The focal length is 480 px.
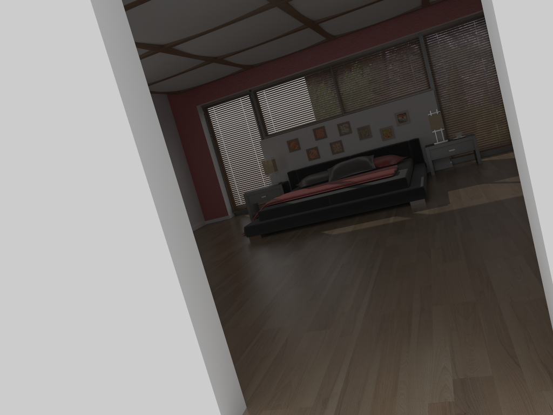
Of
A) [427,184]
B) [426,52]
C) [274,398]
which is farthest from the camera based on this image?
[426,52]

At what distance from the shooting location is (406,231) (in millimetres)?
4209

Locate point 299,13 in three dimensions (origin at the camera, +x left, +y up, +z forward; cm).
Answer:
(-26, 215, 531)

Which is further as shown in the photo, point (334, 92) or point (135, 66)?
point (334, 92)

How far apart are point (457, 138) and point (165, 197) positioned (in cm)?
613

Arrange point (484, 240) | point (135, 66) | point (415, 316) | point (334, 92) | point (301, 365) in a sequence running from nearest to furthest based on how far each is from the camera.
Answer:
point (135, 66) → point (301, 365) → point (415, 316) → point (484, 240) → point (334, 92)

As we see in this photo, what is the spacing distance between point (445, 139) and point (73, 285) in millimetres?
6802

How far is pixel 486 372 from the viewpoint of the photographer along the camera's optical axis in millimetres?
1793

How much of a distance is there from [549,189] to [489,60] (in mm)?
6648

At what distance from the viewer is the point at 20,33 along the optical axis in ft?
5.74

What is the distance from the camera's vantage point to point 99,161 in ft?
5.77

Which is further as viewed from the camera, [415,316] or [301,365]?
[415,316]

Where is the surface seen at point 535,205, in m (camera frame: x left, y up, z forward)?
(-0.74, 0.01, 1.36)

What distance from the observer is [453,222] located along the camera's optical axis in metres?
4.05

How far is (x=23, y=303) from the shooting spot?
2.02 m

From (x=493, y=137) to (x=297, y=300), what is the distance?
18.1ft

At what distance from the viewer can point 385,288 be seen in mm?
2959

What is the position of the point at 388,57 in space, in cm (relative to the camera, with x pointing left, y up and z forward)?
(-176, 237, 757)

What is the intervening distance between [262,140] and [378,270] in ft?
16.9

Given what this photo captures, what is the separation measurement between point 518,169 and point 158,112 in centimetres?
744

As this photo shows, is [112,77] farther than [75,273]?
No

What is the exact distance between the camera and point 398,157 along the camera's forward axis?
22.9 feet

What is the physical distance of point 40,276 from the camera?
196 centimetres
